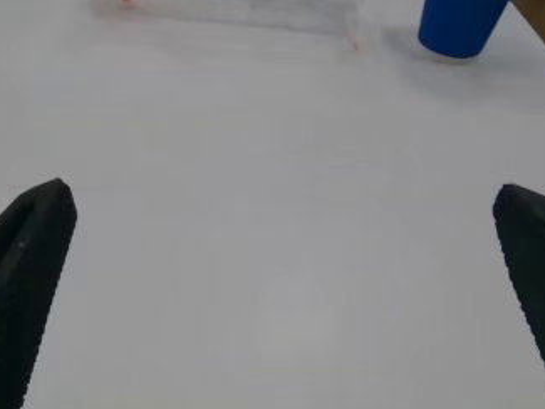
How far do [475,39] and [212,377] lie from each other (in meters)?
0.385

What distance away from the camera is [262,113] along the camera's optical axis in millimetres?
403

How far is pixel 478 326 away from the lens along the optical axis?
0.282 metres

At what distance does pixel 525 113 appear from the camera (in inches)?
17.74

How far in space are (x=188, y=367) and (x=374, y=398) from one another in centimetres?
8.5

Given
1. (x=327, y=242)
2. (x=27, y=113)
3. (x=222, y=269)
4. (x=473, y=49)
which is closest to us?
(x=222, y=269)

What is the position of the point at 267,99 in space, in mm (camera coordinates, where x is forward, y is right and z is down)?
(418, -4, -79)

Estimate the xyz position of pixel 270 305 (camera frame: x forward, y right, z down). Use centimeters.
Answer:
(27.4, -0.1, 5.1)

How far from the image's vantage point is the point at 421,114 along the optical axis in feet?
1.409

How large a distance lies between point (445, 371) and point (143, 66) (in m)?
0.317

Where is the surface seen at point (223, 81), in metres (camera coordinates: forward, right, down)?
(0.431, -0.039, -0.097)

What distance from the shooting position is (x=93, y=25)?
1.560 feet

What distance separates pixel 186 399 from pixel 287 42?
35.3 cm

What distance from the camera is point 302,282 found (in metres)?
0.289

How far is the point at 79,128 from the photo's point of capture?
36.3cm

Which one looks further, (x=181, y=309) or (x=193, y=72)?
(x=193, y=72)

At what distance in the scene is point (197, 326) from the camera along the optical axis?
25.9 centimetres

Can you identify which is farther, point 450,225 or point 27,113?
point 27,113

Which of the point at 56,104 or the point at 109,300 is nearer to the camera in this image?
the point at 109,300

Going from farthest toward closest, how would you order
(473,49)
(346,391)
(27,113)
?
1. (473,49)
2. (27,113)
3. (346,391)

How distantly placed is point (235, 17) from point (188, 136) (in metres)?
0.190

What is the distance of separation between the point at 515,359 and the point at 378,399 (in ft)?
0.253

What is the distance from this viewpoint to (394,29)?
54.2cm
